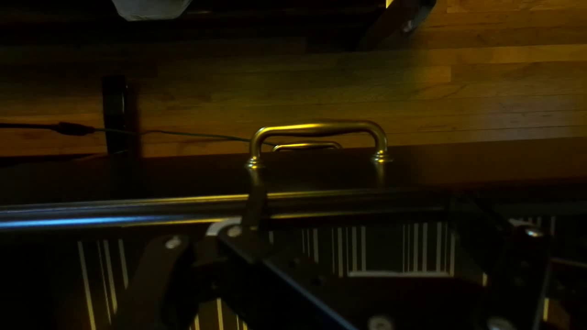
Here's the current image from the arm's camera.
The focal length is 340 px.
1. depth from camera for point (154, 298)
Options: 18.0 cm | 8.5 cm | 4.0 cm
8.5 cm
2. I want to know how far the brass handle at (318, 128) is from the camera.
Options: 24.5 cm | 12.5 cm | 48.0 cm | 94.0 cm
24.5 cm
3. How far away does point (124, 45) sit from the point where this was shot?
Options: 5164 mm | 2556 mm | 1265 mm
1265 mm
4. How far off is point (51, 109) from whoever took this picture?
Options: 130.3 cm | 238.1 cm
130.3 cm
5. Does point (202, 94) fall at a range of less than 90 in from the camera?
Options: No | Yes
Yes
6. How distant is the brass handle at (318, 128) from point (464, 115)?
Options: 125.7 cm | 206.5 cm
125.7 cm
